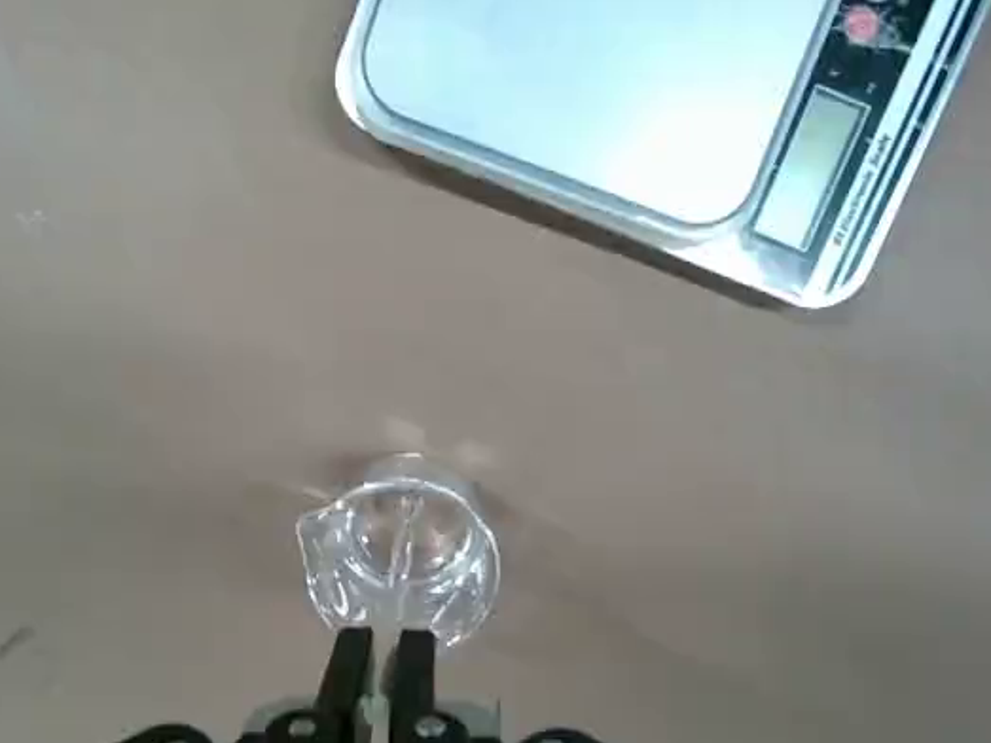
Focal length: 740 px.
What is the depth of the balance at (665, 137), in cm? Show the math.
Physical size: about 19.7 cm
Edge pixels: (374, 137), (931, 137)
Size in the image = 931 - 374 = 557 px
Depth = focal length * physical size / size in the image = 740 * 19.7 / 557 = 26.2 cm
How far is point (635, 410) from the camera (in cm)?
29.1
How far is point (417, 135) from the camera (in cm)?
24.7
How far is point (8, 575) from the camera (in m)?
0.303
